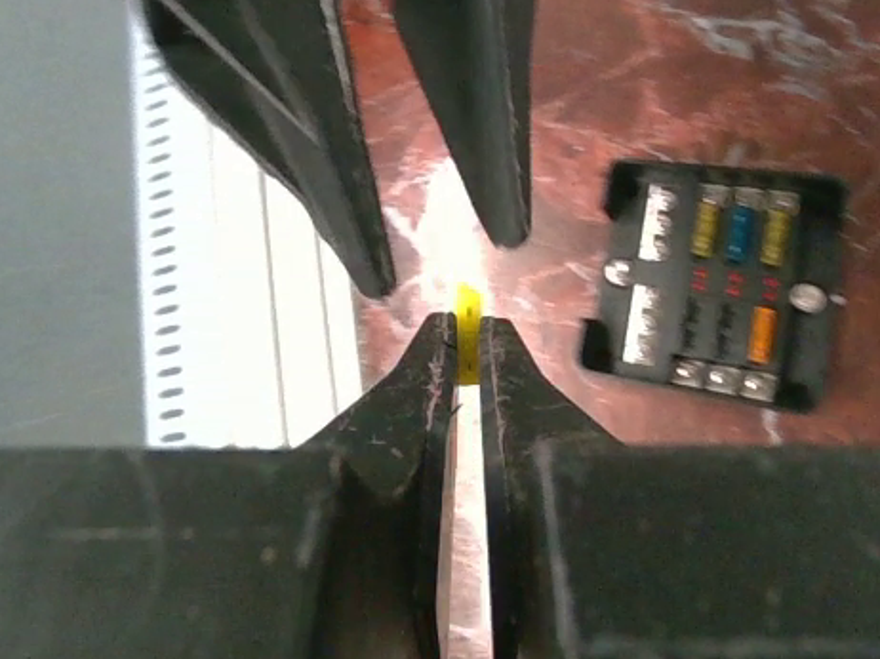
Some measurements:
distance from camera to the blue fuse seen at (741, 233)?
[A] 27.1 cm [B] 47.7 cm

A

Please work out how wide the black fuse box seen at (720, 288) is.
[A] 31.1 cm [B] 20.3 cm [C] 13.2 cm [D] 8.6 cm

D

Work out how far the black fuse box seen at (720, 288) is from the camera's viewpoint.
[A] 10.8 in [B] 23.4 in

A

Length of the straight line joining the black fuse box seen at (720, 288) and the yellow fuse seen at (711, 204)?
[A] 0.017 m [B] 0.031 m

B

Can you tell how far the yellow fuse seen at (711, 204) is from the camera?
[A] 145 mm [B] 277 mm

B

